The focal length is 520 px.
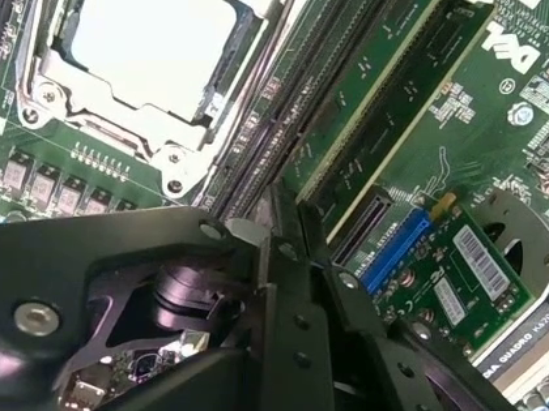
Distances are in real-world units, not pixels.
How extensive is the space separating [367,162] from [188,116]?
0.202 ft

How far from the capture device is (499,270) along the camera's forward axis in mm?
147

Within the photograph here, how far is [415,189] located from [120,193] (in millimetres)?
111

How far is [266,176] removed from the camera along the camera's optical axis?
0.192 m

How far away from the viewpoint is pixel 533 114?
185 mm

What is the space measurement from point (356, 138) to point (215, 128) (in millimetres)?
49

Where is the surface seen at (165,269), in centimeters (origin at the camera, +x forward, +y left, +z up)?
(10.8, 2.3, -1.4)

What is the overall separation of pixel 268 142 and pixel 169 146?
0.035 meters

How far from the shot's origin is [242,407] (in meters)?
0.075

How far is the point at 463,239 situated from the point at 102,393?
0.165 metres

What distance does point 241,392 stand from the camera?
7.9 cm

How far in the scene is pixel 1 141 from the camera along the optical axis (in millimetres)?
185

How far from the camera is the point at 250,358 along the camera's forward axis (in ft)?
0.284

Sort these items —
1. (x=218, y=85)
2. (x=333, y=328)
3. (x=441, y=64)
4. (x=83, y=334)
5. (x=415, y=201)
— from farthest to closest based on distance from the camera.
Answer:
1. (x=415, y=201)
2. (x=218, y=85)
3. (x=441, y=64)
4. (x=333, y=328)
5. (x=83, y=334)

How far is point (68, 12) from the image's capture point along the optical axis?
0.162m

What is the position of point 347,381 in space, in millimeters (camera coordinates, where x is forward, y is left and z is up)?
(99, -14, -34)

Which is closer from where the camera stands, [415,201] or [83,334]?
[83,334]

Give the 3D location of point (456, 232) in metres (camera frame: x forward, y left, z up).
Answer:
(0.173, -0.060, -0.009)

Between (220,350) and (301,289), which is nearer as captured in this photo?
(220,350)

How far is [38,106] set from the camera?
0.572ft

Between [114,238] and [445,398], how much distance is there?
0.076m

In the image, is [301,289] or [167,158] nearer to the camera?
[301,289]

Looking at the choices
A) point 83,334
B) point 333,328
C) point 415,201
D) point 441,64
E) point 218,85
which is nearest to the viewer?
point 83,334
